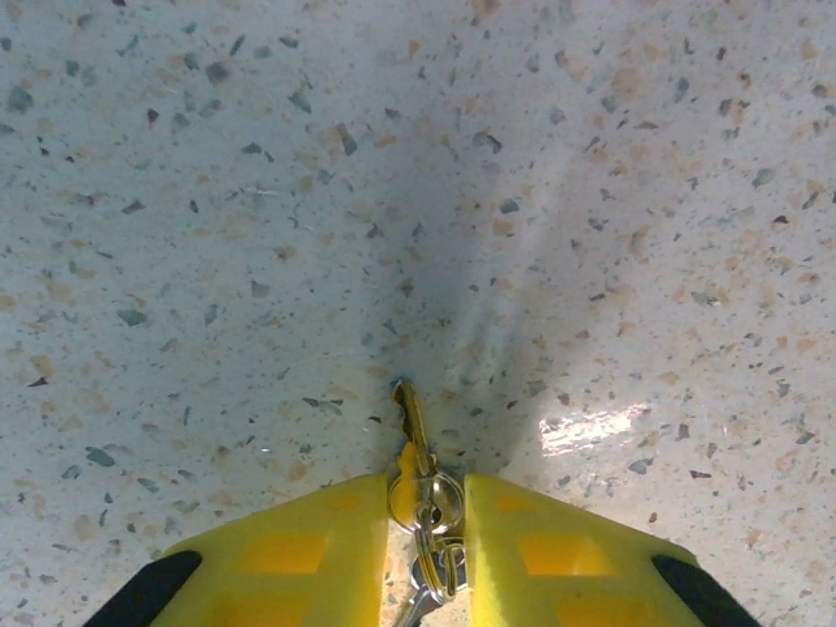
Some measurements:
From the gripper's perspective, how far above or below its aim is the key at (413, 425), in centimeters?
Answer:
Up: 1.5 cm
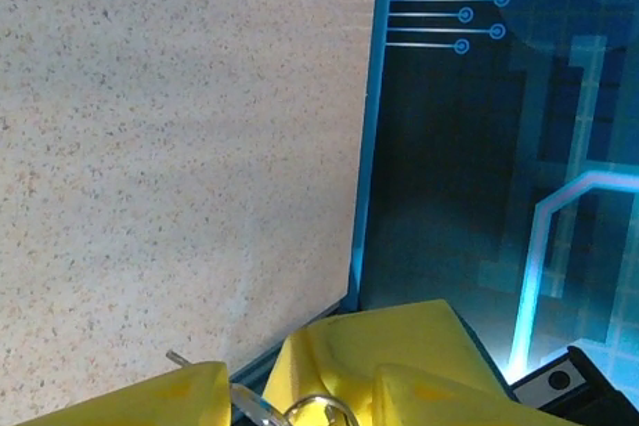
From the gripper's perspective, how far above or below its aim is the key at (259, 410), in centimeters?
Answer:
Down: 2.0 cm
